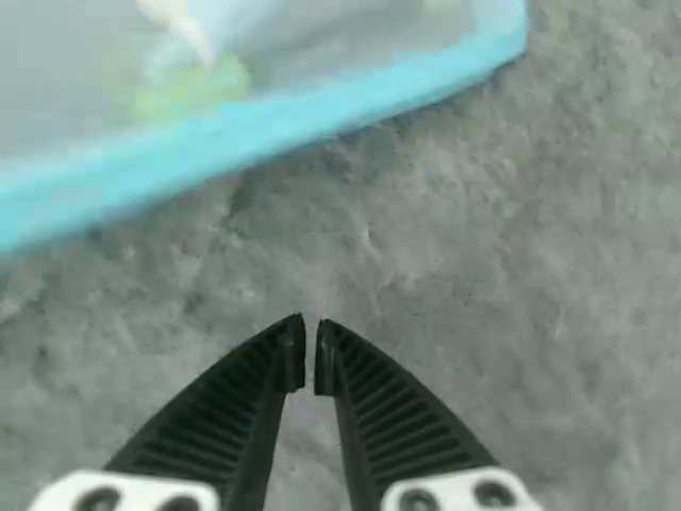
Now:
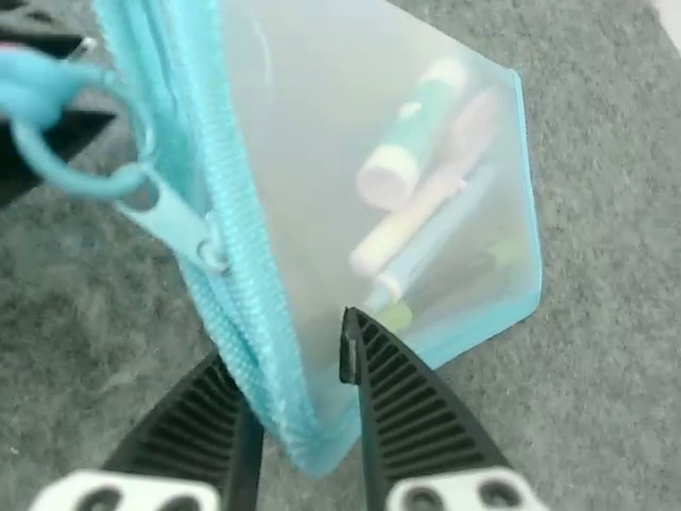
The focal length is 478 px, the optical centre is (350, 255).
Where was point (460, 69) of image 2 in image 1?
out of view
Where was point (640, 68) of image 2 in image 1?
out of view
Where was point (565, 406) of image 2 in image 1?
[596, 231]
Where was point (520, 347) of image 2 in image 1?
[526, 173]
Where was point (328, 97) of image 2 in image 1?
out of view
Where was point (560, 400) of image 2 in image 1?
[588, 226]
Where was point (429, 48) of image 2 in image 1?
out of view
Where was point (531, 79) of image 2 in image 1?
out of view
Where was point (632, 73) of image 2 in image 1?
out of view
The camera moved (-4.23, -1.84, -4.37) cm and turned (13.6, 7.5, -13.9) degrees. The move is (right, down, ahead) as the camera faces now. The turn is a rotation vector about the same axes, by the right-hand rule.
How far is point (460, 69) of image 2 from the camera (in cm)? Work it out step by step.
Same point in image 1: out of view, so can't triangulate
Estimated depth ≈ 26.0 cm
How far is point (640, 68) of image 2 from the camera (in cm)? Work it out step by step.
Same point in image 1: out of view, so can't triangulate
Estimated depth ≈ 33.9 cm
